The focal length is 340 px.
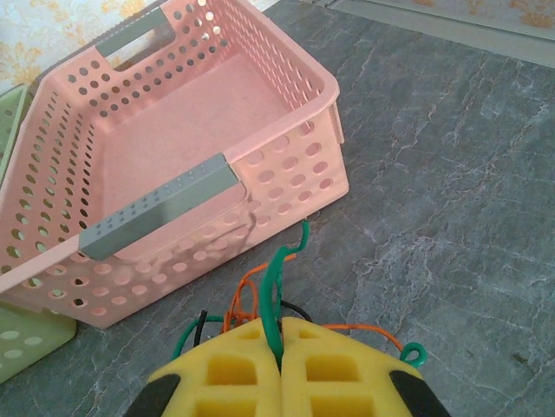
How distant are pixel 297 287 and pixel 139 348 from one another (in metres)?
0.108

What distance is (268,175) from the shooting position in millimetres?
180

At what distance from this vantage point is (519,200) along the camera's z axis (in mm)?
182

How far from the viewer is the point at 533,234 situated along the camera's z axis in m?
0.169

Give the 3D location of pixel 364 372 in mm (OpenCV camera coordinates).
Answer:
(16, 32, 64)

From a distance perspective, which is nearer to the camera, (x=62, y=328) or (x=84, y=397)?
(x=84, y=397)

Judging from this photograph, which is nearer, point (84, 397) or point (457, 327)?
point (457, 327)

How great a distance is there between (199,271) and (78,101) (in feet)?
0.923

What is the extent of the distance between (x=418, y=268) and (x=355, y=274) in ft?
0.109

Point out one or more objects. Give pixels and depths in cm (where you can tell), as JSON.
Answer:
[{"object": "pink basket", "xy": [295, 174], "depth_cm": 19.0}, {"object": "green cable", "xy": [276, 287]}]

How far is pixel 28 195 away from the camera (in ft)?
0.772

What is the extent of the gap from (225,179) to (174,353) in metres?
0.112

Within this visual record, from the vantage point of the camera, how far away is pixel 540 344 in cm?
14.2

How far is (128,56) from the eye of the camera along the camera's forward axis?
0.380 meters

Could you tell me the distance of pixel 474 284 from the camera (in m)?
0.165

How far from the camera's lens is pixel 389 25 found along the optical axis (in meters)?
0.334

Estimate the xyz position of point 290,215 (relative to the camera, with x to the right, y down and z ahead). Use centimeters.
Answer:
(0.6, 0.6, 21.4)

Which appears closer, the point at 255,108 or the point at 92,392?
the point at 92,392
